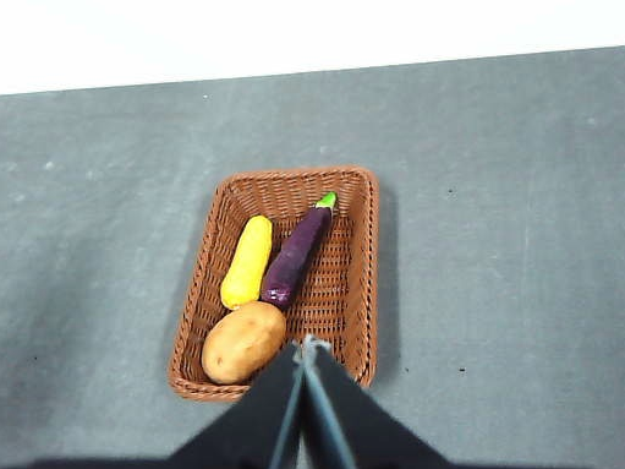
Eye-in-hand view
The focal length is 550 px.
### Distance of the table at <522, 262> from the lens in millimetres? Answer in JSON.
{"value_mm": 606}

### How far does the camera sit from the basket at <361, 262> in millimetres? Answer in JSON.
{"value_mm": 570}

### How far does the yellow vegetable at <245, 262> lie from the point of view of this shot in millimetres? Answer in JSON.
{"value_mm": 587}

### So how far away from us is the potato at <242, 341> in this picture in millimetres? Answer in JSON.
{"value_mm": 514}

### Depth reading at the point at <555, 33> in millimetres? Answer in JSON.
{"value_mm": 791}

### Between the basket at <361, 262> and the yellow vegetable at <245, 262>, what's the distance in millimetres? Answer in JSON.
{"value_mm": 124}

